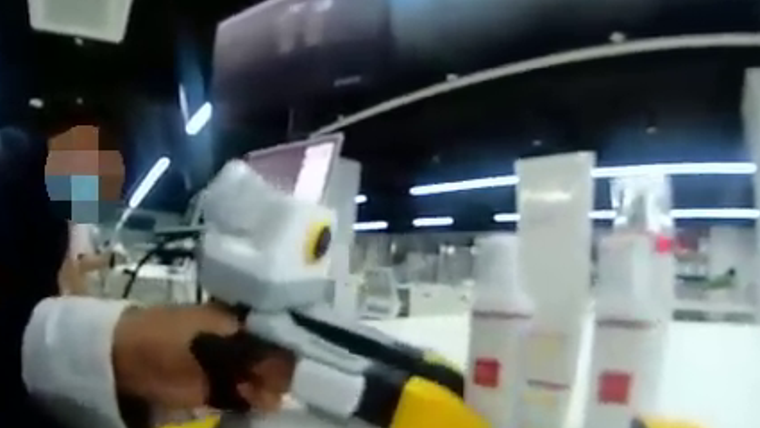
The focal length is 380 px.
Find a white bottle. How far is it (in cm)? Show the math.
Location: (503, 305)
Opposite edges: (468, 343), (522, 347)
Size in the image = sqrt((522 - 468)^2 + (347 - 343)^2) = 54 px
Real size: about 2.7 cm
Depth = focal length * real size / size in the image = 380 * 2.7 / 54 = 19.0 cm
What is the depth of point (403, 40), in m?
2.776
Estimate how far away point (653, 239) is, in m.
0.155
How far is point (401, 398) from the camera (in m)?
0.166
